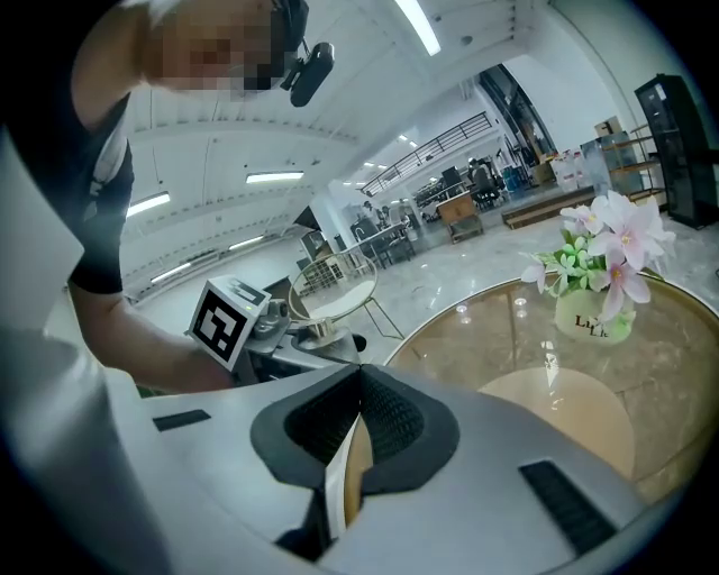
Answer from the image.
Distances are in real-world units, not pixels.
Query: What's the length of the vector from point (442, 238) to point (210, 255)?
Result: 647 centimetres
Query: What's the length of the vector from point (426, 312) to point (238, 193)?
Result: 409 centimetres
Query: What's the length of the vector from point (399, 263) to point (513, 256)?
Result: 239 centimetres
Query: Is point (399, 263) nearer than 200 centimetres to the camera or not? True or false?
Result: False
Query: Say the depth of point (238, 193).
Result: 292 centimetres
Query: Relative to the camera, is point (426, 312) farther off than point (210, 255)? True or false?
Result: False
